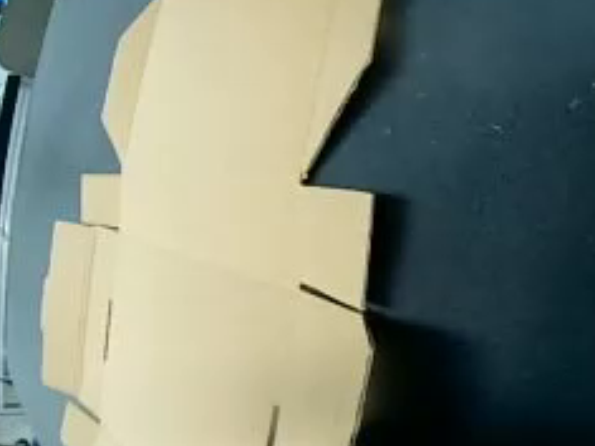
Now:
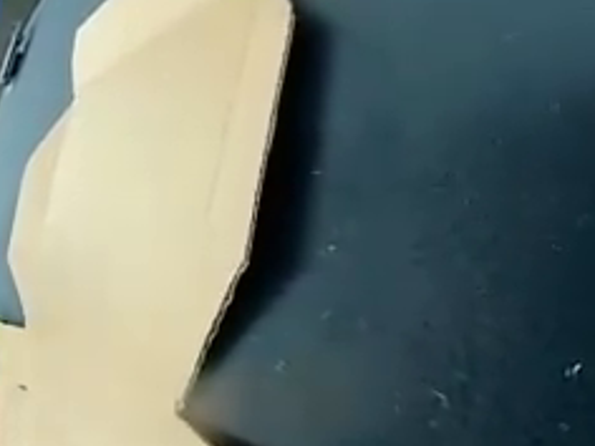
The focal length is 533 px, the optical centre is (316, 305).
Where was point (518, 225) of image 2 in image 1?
[540, 30]
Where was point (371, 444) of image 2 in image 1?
[456, 162]
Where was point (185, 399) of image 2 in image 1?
[306, 172]
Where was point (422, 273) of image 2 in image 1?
[485, 60]
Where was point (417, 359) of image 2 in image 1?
[484, 106]
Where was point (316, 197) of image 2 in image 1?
[413, 25]
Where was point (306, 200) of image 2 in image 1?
[405, 27]
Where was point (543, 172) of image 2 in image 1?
[554, 4]
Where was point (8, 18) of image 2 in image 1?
out of view
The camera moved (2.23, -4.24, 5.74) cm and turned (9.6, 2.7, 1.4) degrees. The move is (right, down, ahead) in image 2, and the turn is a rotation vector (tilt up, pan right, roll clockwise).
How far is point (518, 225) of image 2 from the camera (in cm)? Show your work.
In image 1: (540, 30)
Lens distortion: too large to triangulate
Estimated depth ≈ 7.8 cm
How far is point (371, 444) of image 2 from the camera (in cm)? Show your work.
In image 1: (456, 162)
Lens distortion: too large to triangulate
Estimated depth ≈ 9.4 cm
